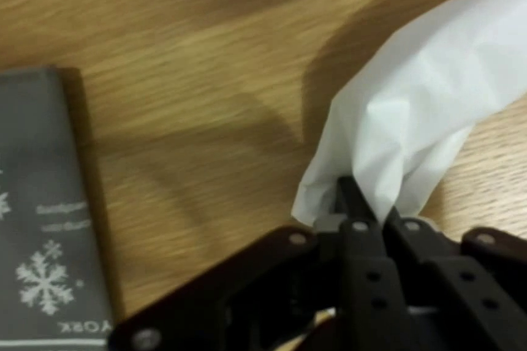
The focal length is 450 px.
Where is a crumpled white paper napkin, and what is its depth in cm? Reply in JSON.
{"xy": [431, 81], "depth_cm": 13.0}
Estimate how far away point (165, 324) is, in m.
0.089
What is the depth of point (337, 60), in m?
0.166
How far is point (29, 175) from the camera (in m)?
0.163
